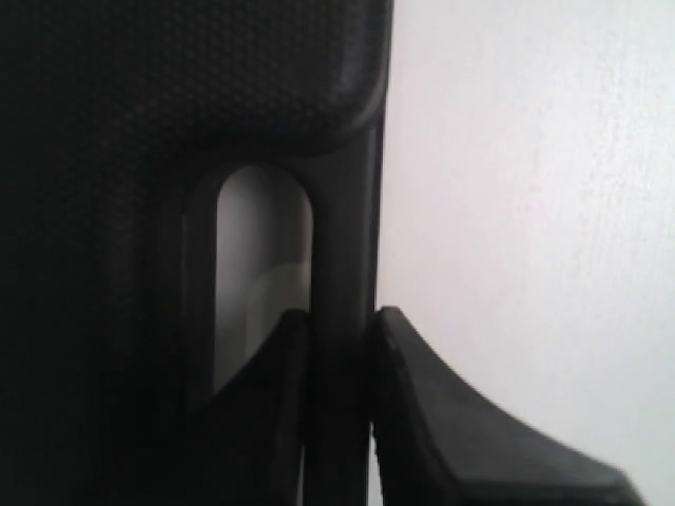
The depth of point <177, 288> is 3.6 in.
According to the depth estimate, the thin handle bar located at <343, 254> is 3.9 in from the camera.
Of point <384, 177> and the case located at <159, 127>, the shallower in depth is the case located at <159, 127>.
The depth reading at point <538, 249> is 5.2 in.
